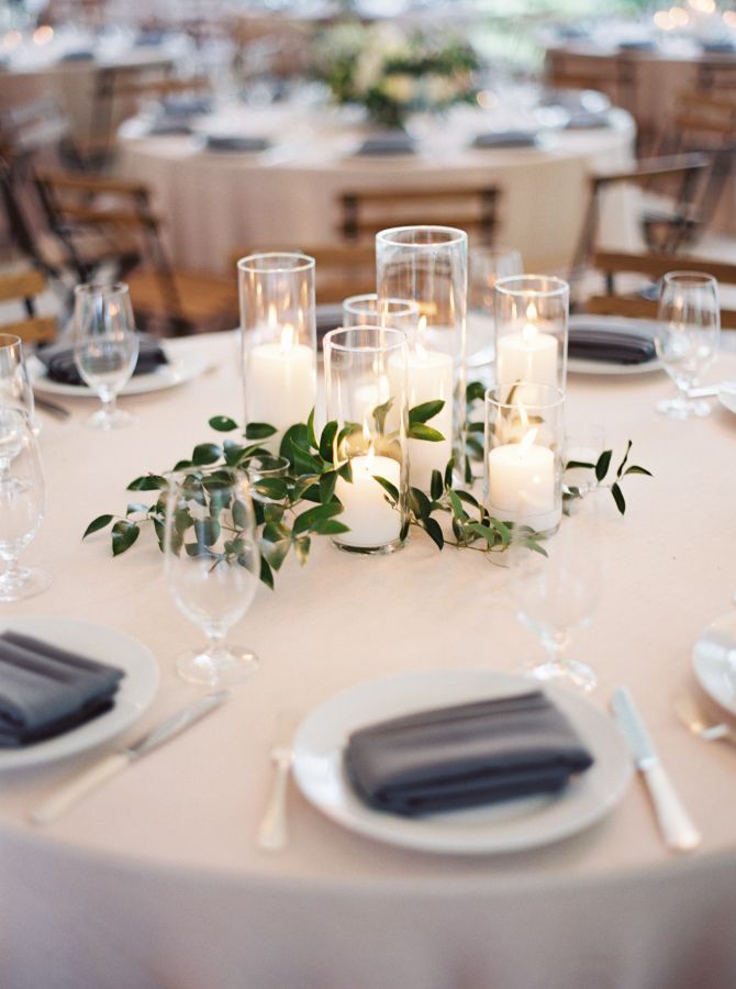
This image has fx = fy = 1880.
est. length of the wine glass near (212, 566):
0.6 ft
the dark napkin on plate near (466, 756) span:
0.6 ft
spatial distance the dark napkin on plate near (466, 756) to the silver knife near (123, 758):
0.9 ft
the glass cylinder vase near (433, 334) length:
0.9 ft
